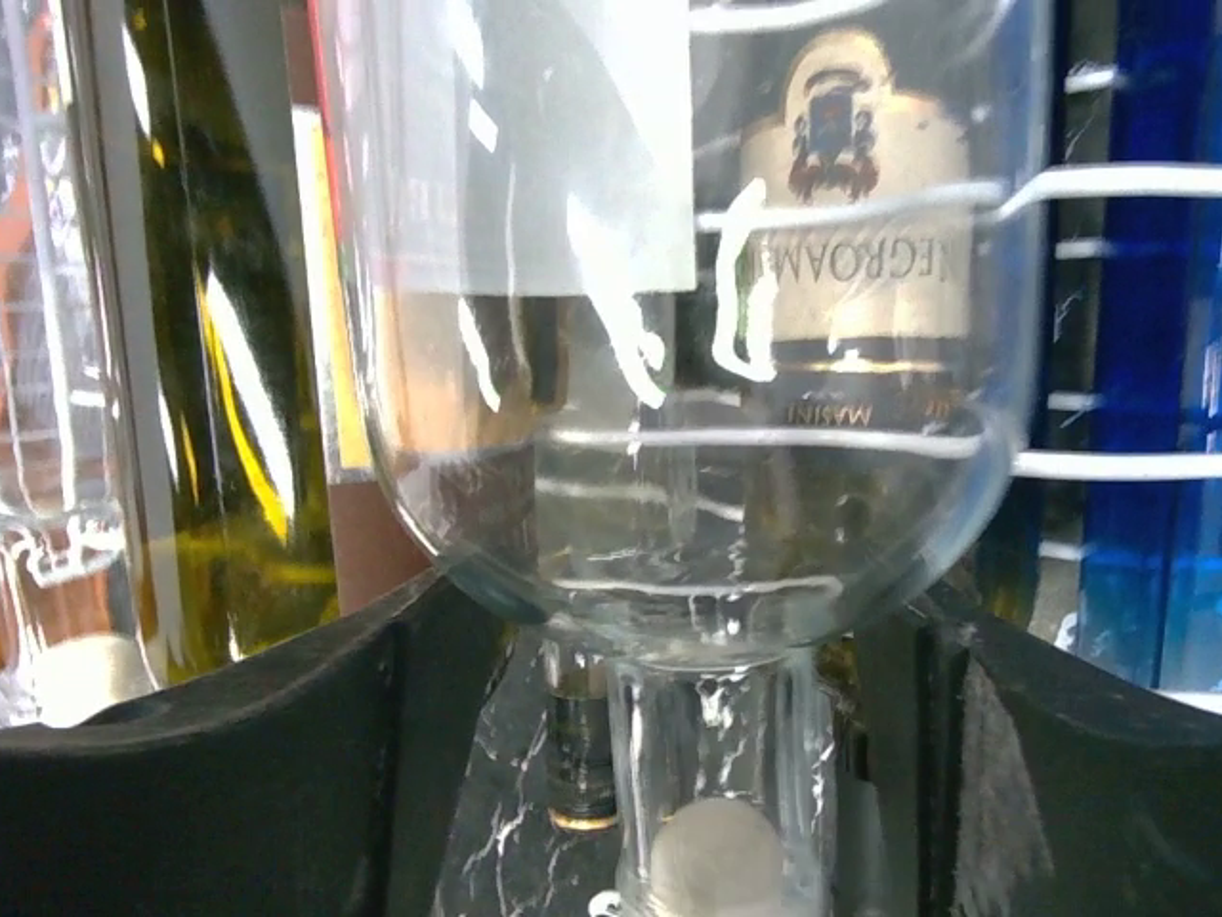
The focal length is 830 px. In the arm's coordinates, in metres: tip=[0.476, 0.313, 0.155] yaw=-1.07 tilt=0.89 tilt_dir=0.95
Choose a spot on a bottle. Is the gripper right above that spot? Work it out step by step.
Bottle: pixel (199, 239)
Spot straight below the gripper: (867, 494)
Error right in the image ≈ -0.063 m
Error up in the image ≈ 0.056 m
Image right, in the arm's axes = (cos(yaw), sin(yaw)) = (cos(-1.07), sin(-1.07)) = (0.480, -0.877)
Image up, in the arm's axes = (-sin(yaw), cos(yaw)) = (0.877, 0.480)
Move = error right * image right + error up * image up = -0.063 * (0.480, -0.877) + 0.056 * (0.877, 0.480) = (0.019, 0.082) m
Goal = tip + move = (0.476, 0.313) + (0.019, 0.082) = (0.495, 0.395) m
Distance to move = sqrt(0.019^2 + 0.082^2) = 0.084 m
Lined up (within 0.02 m)? 0.084 >= 0.02, so no
